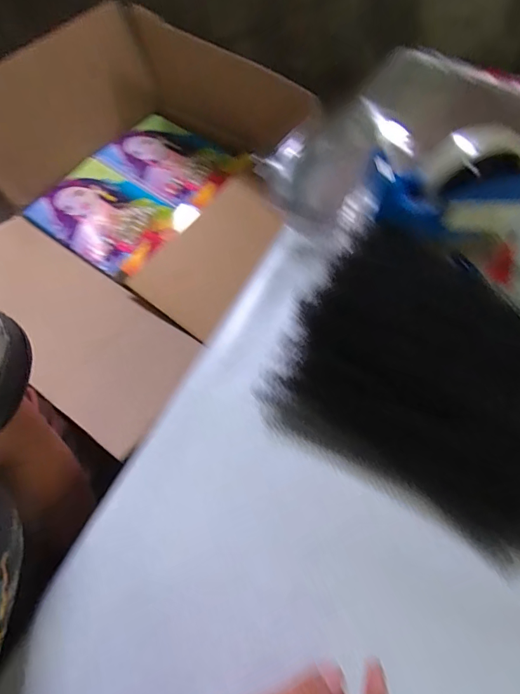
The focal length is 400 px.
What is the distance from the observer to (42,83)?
69.5 cm

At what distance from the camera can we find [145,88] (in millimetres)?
709

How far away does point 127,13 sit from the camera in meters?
0.553

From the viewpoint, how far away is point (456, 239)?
0.397m

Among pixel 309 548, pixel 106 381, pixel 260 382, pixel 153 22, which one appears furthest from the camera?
pixel 153 22

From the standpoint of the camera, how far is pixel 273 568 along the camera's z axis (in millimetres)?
313

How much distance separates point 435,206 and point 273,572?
0.347 meters

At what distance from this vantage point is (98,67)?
0.662m

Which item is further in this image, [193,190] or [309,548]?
[193,190]

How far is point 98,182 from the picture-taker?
2.048ft

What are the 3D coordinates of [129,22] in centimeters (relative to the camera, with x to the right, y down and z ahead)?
(-20.1, -49.9, 57.0)

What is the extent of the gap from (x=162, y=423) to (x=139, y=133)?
56.5 cm

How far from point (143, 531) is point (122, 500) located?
0.029 meters

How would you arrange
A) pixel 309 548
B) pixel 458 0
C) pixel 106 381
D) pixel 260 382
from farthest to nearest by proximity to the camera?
pixel 458 0 > pixel 106 381 > pixel 260 382 > pixel 309 548

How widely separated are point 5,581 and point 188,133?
689mm

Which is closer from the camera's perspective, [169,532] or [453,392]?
[169,532]

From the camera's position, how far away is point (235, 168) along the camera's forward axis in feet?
2.118

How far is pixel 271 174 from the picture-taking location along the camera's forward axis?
443mm

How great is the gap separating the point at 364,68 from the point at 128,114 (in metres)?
0.489

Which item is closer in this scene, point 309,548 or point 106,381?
point 309,548

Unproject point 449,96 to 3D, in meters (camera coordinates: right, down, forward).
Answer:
(0.291, -0.385, 0.603)

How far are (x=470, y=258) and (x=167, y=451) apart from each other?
1.114 feet

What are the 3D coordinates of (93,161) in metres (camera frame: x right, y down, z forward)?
(-0.276, -0.307, 0.629)
